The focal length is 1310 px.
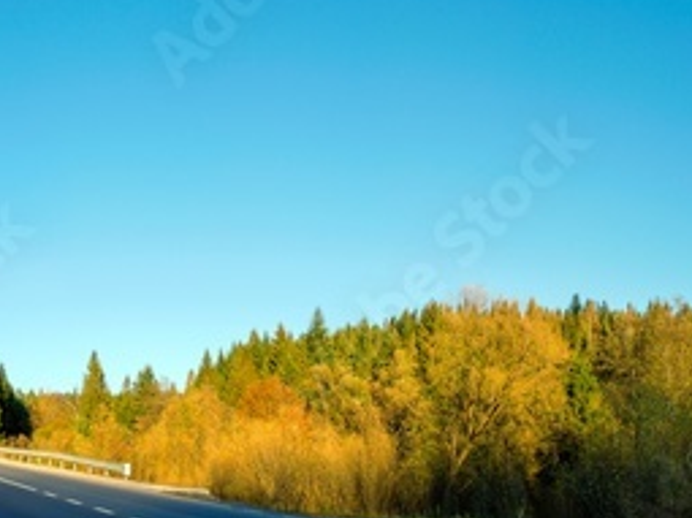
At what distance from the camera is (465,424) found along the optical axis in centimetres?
4242

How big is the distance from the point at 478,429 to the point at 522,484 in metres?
3.82

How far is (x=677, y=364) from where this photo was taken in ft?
180

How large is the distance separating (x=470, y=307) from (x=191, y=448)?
11.8 meters

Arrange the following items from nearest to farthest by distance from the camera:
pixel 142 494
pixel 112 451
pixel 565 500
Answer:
pixel 565 500 < pixel 142 494 < pixel 112 451

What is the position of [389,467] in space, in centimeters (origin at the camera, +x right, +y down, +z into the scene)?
(125, 557, 3520)

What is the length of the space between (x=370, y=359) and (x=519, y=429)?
9124mm

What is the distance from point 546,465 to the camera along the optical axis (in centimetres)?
4473

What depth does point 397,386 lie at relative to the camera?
1674 inches

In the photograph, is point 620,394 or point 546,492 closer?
point 546,492

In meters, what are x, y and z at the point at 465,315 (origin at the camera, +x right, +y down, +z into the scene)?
(4.38, 2.08, 47.13)

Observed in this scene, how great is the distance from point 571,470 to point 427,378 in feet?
32.1

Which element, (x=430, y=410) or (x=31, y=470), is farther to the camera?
(x=31, y=470)

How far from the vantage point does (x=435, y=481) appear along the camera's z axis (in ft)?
124

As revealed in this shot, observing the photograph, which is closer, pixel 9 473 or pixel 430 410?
pixel 430 410

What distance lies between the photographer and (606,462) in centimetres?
3081

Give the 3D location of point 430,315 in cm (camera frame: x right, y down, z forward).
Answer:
(373, 247, 5639)

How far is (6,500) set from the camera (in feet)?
118

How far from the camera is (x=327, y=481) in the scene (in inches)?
1364

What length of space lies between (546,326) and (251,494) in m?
16.4

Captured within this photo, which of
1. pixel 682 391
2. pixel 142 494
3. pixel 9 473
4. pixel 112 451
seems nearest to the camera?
pixel 142 494

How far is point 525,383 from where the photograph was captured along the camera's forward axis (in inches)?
1746

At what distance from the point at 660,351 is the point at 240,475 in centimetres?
2381
